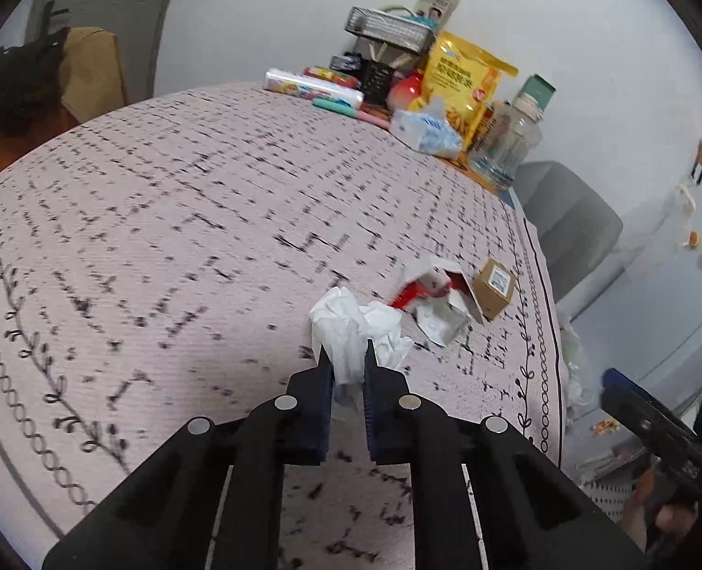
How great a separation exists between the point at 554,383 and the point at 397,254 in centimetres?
19.7

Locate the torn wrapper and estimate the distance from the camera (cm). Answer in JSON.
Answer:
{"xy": [430, 296], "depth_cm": 17.7}

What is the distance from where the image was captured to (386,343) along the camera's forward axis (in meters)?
0.138

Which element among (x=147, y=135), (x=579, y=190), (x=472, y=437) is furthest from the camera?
(x=579, y=190)

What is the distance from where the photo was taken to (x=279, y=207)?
0.719 ft

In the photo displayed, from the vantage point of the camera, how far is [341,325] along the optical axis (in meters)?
0.124

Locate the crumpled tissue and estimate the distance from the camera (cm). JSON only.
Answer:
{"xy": [356, 326], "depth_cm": 12.7}

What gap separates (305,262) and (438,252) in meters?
0.135

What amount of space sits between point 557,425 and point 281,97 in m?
0.634

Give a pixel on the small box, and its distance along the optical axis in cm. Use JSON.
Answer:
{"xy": [495, 289], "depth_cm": 20.8}

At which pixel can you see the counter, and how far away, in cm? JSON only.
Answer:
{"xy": [184, 222], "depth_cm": 17.3}

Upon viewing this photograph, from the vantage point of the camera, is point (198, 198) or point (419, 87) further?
point (419, 87)

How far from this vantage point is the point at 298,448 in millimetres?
64

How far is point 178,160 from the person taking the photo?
215 mm

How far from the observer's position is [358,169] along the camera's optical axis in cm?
31.9

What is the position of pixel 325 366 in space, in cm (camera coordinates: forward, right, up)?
(10.1, -0.9, -3.0)

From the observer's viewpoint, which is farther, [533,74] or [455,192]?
[533,74]

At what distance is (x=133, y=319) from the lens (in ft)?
0.388

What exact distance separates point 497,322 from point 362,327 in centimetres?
15.8

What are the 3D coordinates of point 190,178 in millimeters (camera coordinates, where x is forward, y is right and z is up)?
(205, -139, 92)

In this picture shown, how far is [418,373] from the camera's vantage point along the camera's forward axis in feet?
0.542
